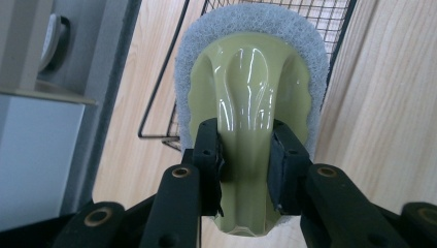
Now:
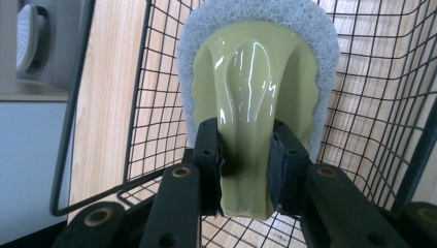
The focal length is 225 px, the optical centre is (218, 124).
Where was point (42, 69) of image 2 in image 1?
[56, 72]
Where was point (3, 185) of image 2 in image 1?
[8, 174]
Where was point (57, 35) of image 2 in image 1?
[75, 43]
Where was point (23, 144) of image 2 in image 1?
[32, 137]
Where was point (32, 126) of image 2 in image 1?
[43, 122]
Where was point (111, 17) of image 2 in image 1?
[154, 36]
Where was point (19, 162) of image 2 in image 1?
[25, 154]
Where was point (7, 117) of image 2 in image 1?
[23, 110]
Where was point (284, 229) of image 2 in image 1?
hidden
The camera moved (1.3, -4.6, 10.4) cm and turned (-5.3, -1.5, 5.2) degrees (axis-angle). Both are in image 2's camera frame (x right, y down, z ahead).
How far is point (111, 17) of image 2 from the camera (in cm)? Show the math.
In image 1: (154, 36)
Lens distortion: small
Without the rotation = (154, 36) rotated by (5.3, 1.5, -5.2) degrees = (149, 18)
Disparity in x = 149 - 111 = 38 px
Pixels from centre = 149 - 218 = -69 px
Depth = (focal length * move right - pixels from centre * move ahead) / disparity = (225 * 1.3 - (-69) * 10.4) / 38 = (292.5 - (-717.6)) / 38 = 1010.1 / 38 = 26.6 cm
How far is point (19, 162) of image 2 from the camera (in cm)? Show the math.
In image 1: (25, 154)
Lens distortion: small
Without the rotation = (25, 154) rotated by (5.3, 1.5, -5.2) degrees = (40, 149)
Disparity in x = 40 - 19 = 21 px
Pixels from centre = 40 - 218 = -178 px
Depth = (focal length * move right - pixels from centre * move ahead) / disparity = (225 * 1.3 - (-178) * 10.4) / 21 = (292.5 - (-1851.2)) / 21 = 2143.7 / 21 = 102.1 cm
